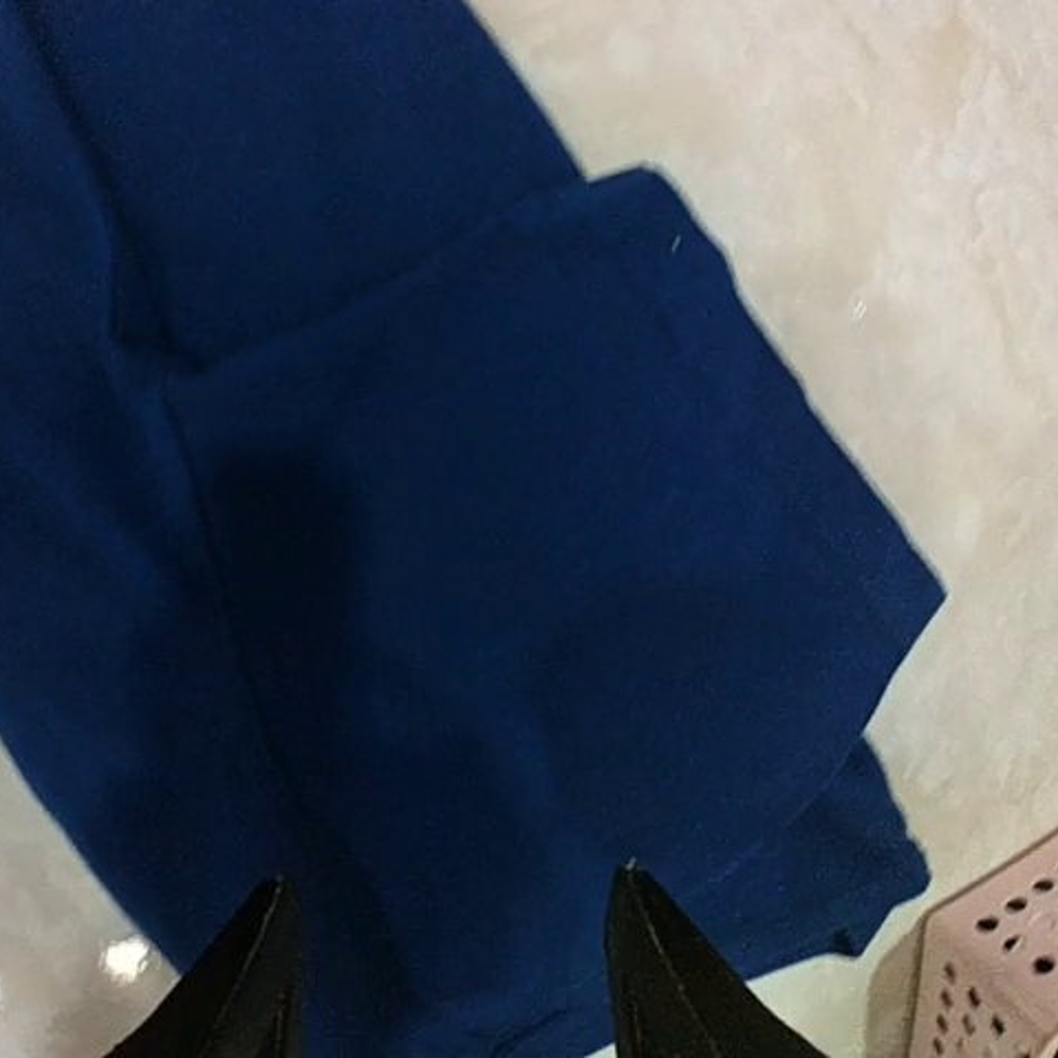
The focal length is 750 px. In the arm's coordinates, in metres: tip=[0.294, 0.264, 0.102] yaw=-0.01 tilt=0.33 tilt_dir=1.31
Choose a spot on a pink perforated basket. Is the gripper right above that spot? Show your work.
Pink perforated basket: at (1032, 946)
Spot straight below the gripper: (421, 700)
Error right in the picture ≈ 0.197 m
Error up in the picture ≈ -0.101 m
Picture right, in the arm's axes = (cos(yaw), sin(yaw)) = (cos(-0.01), sin(-0.01)) = (1.000, -0.010)
Picture up, in the arm's axes = (-sin(yaw), cos(yaw)) = (0.010, 1.000)
Move = error right × picture right + error up × picture up = 0.197 × (1.000, -0.010) + (-0.101) × (0.010, 1.000) = (0.196, -0.103) m
Goal = tip + move = (0.294, 0.264) + (0.196, -0.103) = (0.490, 0.161) m
Distance to move = √(0.196² + (-0.103)²) = 0.221 m
Lined up (within 0.02 m)? 0.221 ≥ 0.02, so no
